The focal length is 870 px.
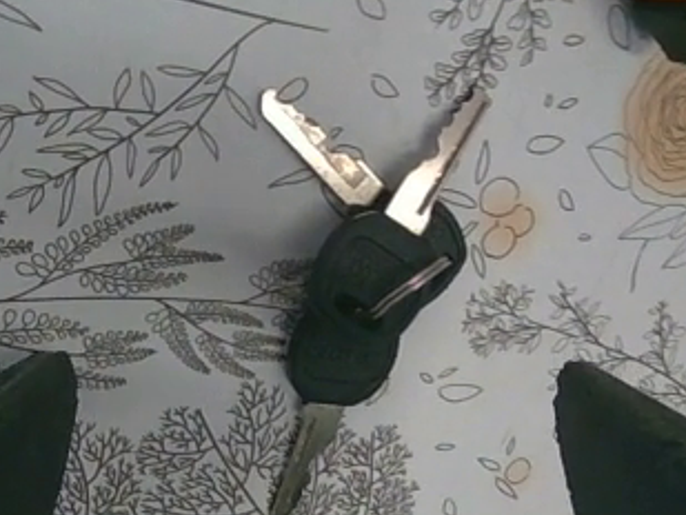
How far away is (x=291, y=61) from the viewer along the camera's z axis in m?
0.153

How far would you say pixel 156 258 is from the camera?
155mm

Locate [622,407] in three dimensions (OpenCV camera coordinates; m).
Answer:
(0.038, 0.020, 0.118)

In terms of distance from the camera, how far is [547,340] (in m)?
0.201

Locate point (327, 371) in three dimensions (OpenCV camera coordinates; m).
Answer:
(-0.003, 0.023, 0.172)

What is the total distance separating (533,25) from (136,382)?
0.102 m

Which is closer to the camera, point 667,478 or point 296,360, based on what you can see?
point 667,478

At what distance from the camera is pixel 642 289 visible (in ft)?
0.681

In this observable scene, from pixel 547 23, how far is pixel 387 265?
5.8 centimetres

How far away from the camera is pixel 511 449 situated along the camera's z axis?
8.21 inches

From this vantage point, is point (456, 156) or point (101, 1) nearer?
point (101, 1)

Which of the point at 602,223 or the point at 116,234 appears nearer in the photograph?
the point at 116,234

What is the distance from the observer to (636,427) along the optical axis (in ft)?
0.366

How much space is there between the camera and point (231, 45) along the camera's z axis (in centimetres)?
14.8

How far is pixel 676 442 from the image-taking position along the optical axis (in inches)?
4.08

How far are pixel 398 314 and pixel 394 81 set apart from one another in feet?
0.142

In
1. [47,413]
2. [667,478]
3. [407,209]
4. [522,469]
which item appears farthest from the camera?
[522,469]

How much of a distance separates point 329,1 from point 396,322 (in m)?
0.059

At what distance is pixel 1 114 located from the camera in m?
0.136

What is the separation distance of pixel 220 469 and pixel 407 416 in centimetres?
4.3

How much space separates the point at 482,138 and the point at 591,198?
1.31 inches

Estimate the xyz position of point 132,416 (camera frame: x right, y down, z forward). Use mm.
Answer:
(-40, 30, 164)

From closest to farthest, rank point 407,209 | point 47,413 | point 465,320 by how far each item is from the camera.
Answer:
point 47,413, point 407,209, point 465,320
